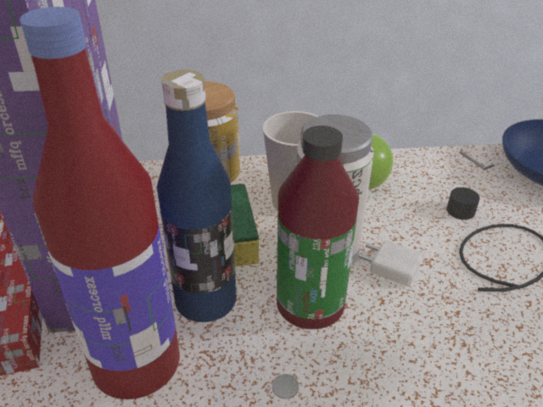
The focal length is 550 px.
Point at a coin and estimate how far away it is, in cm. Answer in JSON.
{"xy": [285, 386], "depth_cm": 45.4}
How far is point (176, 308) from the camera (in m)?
0.52
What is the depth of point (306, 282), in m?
0.47
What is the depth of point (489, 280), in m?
0.55
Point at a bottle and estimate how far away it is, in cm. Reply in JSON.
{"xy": [316, 233], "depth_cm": 42.9}
